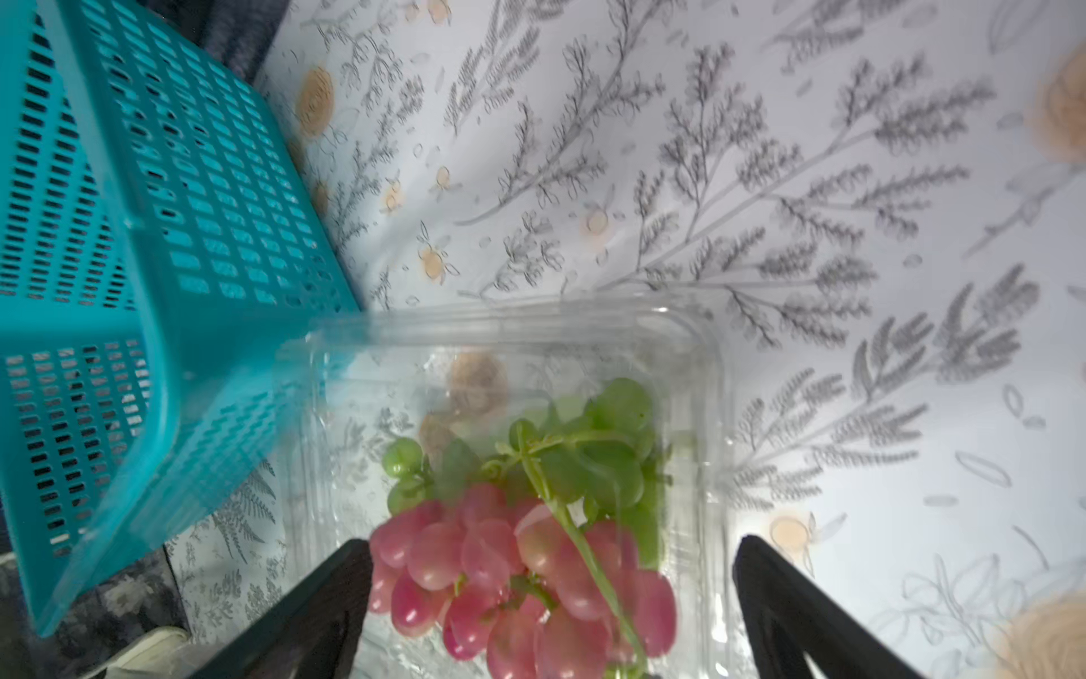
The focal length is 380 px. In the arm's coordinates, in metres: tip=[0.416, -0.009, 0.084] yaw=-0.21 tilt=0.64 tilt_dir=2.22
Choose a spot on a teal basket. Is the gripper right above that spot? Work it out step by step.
Teal basket: at (167, 262)
Spot straight below the gripper: (636, 463)
Offset right in the image ≈ -0.146 m
Offset up in the image ≈ 0.074 m
Image right, in the arm's axes = (cos(yaw), sin(yaw)) = (cos(-0.21), sin(-0.21)) = (0.978, -0.208)
Image up, in the arm's axes = (-sin(yaw), cos(yaw)) = (0.208, 0.978)
Move = offset right · image right + offset up · image up = -0.146 · (0.978, -0.208) + 0.074 · (0.208, 0.978) = (-0.127, 0.103) m
New position = tip + move = (0.416, -0.009) + (-0.127, 0.103) = (0.289, 0.094) m
Length of the move = √((-0.127)² + 0.103²) = 0.164 m
Lined up (within 0.02 m)? 0.164 ≥ 0.02, so no
